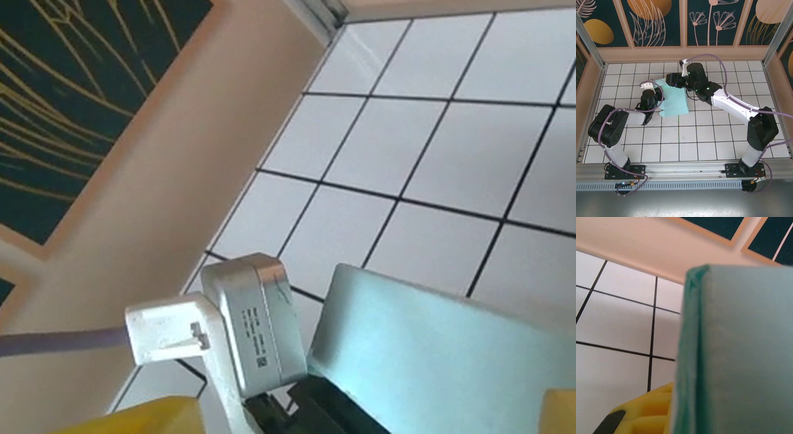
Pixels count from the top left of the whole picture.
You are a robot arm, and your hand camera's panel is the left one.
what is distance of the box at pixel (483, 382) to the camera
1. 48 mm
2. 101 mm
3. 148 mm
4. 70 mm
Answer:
3. 148 mm
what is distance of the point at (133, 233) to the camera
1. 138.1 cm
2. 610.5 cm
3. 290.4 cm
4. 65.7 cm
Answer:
4. 65.7 cm
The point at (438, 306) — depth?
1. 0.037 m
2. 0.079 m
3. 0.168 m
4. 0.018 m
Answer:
3. 0.168 m
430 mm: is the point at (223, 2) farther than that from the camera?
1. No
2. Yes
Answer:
2. Yes
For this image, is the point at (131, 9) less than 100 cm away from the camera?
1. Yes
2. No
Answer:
1. Yes
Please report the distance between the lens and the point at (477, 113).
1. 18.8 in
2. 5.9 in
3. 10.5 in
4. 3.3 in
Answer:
1. 18.8 in
